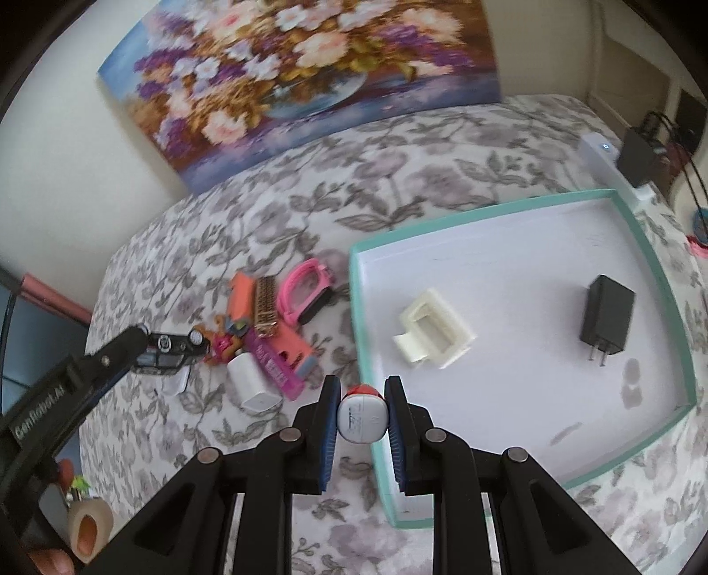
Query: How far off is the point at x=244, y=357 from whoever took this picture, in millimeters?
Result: 224
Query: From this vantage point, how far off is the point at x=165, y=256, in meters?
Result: 0.418
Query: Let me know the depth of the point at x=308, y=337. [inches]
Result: 10.0
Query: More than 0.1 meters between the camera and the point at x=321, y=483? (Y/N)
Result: N
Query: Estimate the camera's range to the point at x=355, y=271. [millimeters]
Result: 229
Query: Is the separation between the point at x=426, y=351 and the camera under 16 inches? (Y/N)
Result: Y
